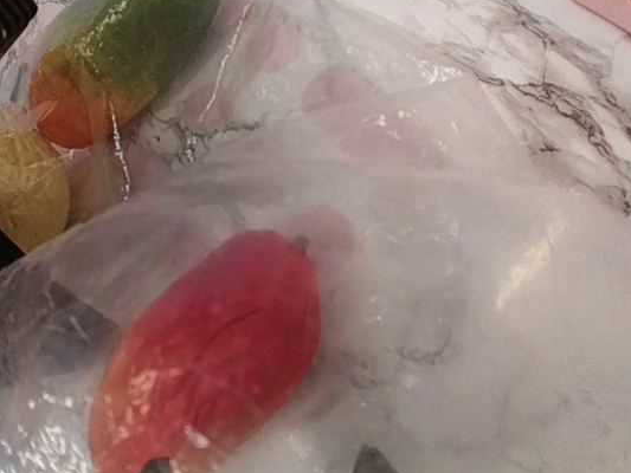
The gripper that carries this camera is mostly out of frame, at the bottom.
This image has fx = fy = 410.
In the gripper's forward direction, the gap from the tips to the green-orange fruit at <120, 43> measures 5 in.
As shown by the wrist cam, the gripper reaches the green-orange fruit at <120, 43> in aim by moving up.
